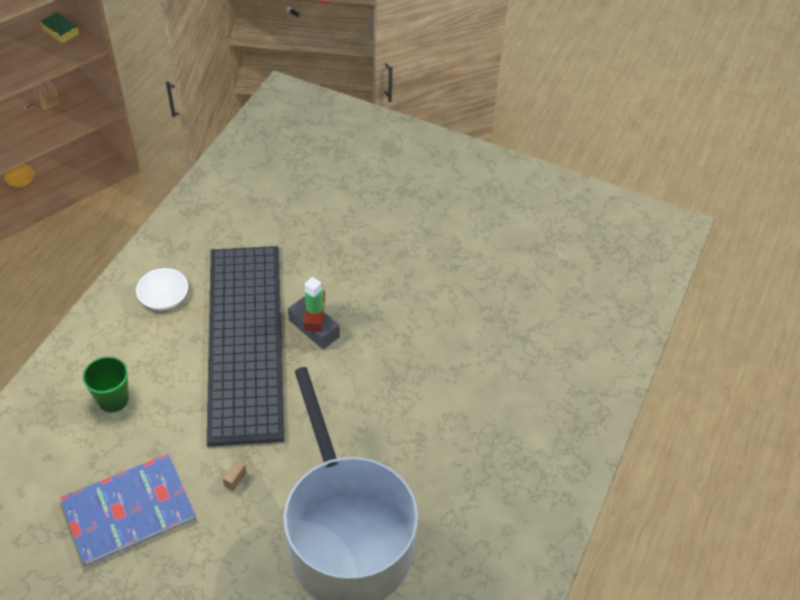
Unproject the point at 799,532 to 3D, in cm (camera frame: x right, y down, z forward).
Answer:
(96.1, 55.9, 259.3)

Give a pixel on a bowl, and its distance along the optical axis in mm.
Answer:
(162, 289), 2020 mm

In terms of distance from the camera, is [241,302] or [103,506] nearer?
[103,506]

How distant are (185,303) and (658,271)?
904 millimetres

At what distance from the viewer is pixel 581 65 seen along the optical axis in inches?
144.27

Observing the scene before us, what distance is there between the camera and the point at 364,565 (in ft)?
5.531

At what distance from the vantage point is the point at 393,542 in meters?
1.712

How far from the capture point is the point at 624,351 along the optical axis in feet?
6.441

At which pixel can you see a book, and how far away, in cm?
(127, 509), 172.4 cm

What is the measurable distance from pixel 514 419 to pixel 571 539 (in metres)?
0.237

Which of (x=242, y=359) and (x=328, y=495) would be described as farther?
(x=242, y=359)

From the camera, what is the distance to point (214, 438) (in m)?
1.811

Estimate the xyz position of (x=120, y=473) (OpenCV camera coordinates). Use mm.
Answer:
(-457, 284, 1764)

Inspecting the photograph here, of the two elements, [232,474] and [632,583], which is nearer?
[232,474]

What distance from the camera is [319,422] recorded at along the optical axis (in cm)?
170.3

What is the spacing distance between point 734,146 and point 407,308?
1.838 metres

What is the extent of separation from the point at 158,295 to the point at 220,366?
21.5cm

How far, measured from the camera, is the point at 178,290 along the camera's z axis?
2017mm

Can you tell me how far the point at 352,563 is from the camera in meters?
1.688
